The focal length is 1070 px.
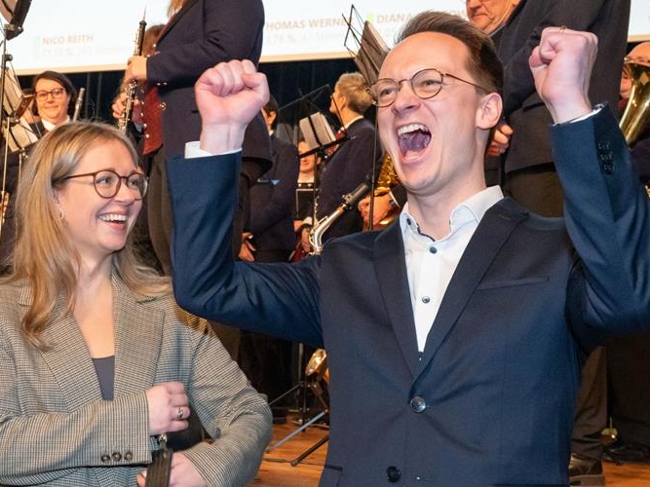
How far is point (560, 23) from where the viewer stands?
124 inches

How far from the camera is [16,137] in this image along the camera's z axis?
5414 mm

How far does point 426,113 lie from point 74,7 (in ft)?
19.8

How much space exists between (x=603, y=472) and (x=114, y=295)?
6.85 feet

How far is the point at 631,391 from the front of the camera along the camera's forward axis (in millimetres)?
4479

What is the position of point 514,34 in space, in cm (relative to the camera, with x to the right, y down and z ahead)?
(59, -65, 333)

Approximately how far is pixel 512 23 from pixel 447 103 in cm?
164

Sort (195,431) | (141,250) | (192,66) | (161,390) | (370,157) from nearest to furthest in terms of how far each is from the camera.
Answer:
(161,390)
(195,431)
(192,66)
(141,250)
(370,157)

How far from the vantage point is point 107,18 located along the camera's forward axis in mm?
7250

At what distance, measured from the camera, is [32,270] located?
265 cm

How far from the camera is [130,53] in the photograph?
720cm

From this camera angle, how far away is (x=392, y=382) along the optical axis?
1645 millimetres

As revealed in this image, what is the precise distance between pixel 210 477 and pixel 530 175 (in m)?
1.49

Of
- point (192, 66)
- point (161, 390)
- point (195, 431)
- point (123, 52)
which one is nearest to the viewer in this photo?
point (161, 390)

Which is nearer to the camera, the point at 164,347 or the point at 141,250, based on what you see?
the point at 164,347

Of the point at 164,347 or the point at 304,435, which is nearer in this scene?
the point at 164,347

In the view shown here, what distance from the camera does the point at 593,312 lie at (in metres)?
1.57

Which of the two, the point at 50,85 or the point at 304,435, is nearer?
the point at 304,435

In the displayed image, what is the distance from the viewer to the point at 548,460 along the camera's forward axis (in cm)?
161

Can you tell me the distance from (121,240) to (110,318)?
0.22 m

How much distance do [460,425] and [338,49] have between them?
201 inches

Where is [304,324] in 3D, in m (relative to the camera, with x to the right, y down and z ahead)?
(-0.04, 0.15, 1.90)

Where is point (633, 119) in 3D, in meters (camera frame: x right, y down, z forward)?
(1.20, -0.48, 4.14)
